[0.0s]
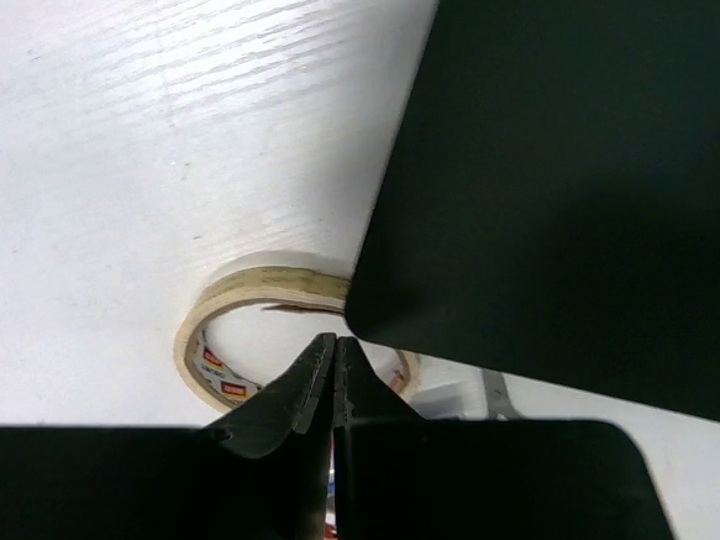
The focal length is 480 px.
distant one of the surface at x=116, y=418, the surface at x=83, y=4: The surface at x=116, y=418
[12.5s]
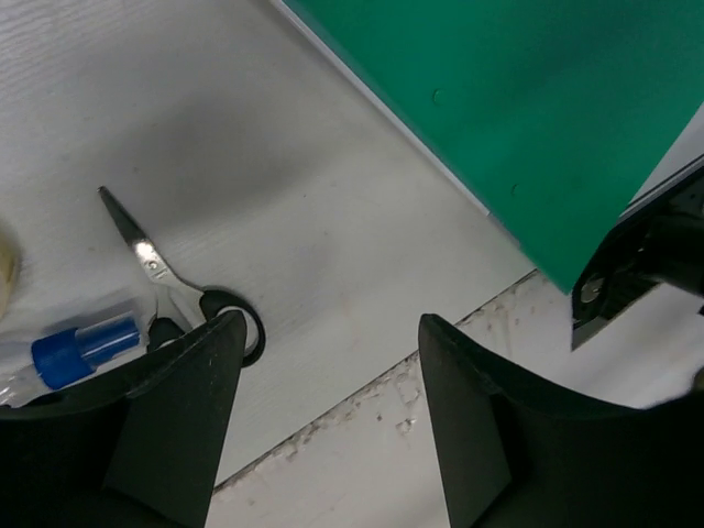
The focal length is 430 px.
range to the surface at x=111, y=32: 15.3 centimetres
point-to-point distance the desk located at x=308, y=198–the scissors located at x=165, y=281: 7.9 centimetres
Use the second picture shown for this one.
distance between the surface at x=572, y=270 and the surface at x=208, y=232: 27.6 centimetres
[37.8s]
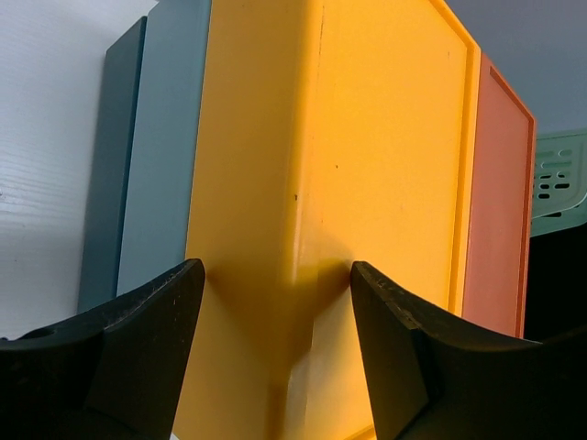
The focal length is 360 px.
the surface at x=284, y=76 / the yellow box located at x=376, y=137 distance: 5.3 centimetres
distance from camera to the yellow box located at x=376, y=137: 16.0 centimetres
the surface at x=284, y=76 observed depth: 12.9 centimetres
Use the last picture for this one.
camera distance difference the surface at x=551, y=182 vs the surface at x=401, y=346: 30.1 centimetres
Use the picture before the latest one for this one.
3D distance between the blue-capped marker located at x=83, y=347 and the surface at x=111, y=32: 12.3 centimetres
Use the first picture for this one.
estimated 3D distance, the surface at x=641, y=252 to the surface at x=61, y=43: 22.4 centimetres
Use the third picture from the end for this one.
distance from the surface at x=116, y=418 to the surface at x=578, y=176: 24.1 centimetres
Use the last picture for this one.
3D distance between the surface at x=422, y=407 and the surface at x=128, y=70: 26.4 centimetres
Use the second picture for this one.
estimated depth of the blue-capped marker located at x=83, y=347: 17.8 centimetres
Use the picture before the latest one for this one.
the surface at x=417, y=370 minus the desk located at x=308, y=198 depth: 10.2 centimetres
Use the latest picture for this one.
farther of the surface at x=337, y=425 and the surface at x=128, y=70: The surface at x=128, y=70
